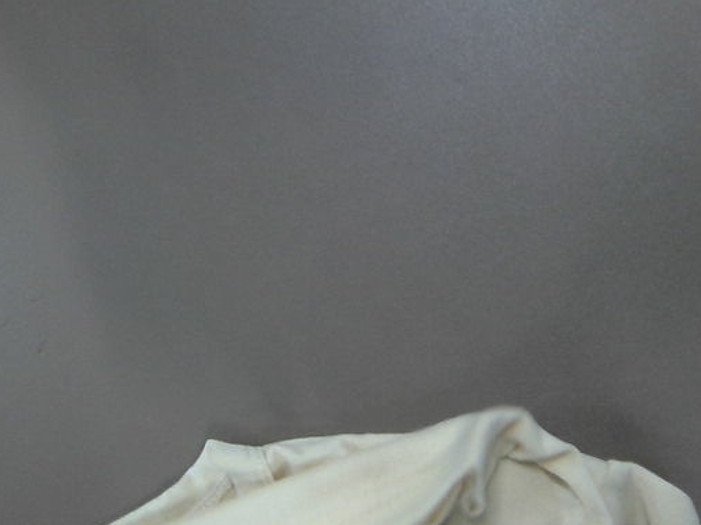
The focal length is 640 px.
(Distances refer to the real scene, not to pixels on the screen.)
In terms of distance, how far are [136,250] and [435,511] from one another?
14.9cm

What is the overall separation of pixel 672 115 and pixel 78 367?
23.8 cm

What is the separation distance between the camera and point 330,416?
0.23 meters

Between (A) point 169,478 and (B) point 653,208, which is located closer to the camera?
(B) point 653,208

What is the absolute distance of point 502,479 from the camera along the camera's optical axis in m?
0.20

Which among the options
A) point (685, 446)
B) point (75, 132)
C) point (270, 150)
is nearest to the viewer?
point (685, 446)

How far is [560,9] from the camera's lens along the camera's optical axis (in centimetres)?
21.7

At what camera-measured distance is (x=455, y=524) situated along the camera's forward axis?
0.675 feet

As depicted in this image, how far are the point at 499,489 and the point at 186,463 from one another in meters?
0.12

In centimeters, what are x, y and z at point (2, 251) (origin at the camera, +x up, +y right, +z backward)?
(0.5, -15.0, -27.3)

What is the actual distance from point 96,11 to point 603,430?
25.4 cm

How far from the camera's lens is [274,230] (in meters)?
0.24

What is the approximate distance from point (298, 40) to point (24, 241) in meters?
0.14

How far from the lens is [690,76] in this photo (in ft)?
0.67

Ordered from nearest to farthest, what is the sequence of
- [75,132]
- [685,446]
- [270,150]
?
[685,446] → [270,150] → [75,132]

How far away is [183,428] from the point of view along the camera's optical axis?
243 mm

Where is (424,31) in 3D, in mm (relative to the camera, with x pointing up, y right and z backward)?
(83, 27, -229)

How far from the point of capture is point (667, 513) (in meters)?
0.19

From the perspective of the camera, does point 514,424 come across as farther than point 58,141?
No

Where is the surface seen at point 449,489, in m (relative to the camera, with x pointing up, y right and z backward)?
(-0.071, 0.031, -0.202)

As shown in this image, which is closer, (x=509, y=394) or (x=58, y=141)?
(x=509, y=394)

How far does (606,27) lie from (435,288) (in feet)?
0.34

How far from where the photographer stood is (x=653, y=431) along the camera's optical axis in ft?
0.66
